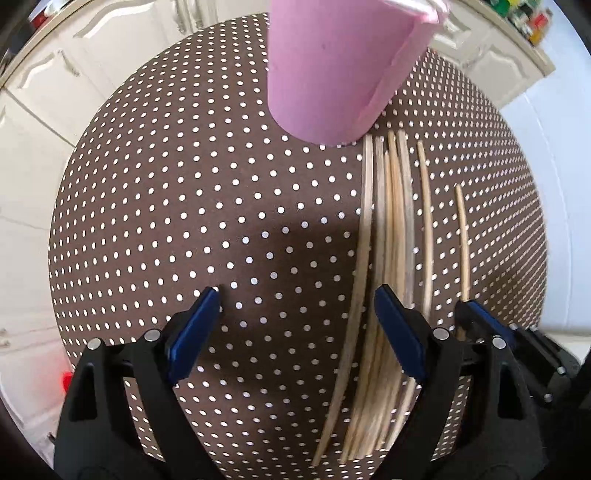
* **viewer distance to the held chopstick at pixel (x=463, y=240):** 14.6 cm
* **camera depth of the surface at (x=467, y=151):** 16.5 cm
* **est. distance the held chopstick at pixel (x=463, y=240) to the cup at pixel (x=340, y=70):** 15.3 cm
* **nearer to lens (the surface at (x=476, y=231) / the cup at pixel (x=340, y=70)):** the cup at pixel (x=340, y=70)
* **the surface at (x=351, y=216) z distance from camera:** 13.8 cm
